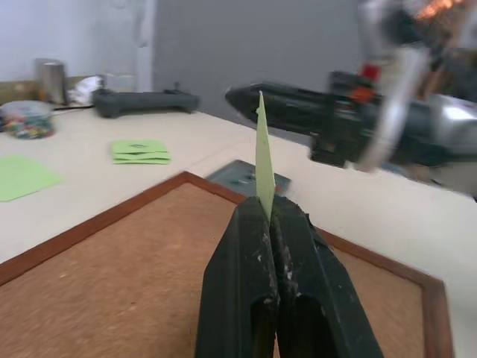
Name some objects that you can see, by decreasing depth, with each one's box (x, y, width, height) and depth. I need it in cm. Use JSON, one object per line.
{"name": "clear plastic container", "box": [0, 101, 54, 38], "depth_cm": 40.7}
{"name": "brown cork board", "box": [0, 173, 452, 185], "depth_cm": 21.2}

